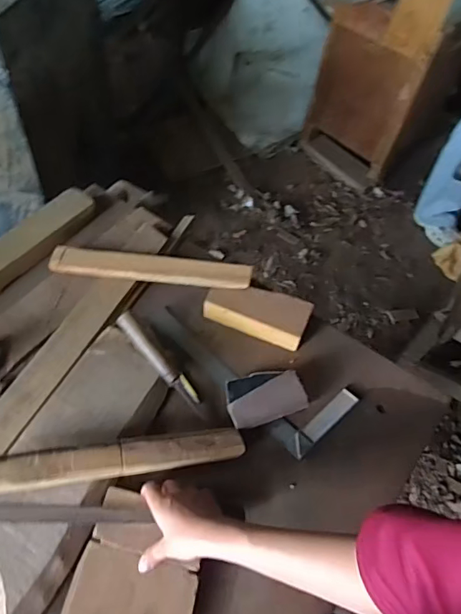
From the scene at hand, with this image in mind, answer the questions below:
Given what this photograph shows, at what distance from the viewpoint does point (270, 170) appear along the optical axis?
2161 millimetres

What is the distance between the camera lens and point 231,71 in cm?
235.2

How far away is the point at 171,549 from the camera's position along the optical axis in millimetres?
486

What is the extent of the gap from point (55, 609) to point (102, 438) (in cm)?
19.3

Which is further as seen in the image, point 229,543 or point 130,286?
point 130,286

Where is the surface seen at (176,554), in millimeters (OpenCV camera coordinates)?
(-57, 254, 480)

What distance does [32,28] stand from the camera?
1.158 m

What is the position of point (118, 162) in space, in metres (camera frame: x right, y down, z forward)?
(-0.436, -0.542, 1.827)

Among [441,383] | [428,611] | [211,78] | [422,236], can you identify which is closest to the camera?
[428,611]

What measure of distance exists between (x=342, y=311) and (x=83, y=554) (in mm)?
1384

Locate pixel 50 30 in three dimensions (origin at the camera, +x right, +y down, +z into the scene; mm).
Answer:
(-466, -701, 1216)

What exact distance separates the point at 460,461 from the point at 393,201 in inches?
41.80

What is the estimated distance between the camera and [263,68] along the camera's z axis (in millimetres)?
2195

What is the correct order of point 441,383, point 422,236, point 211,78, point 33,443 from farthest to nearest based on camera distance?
point 211,78
point 422,236
point 441,383
point 33,443

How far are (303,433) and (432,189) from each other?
1.568 m

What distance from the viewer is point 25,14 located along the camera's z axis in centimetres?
111.8

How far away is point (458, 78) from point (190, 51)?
119.0cm

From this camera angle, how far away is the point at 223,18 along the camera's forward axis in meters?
2.264

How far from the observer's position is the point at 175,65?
7.931 feet

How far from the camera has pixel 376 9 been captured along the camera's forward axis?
5.546 ft

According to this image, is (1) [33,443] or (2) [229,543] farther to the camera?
(1) [33,443]

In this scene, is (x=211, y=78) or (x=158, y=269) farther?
(x=211, y=78)

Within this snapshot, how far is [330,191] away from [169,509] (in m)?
1.837
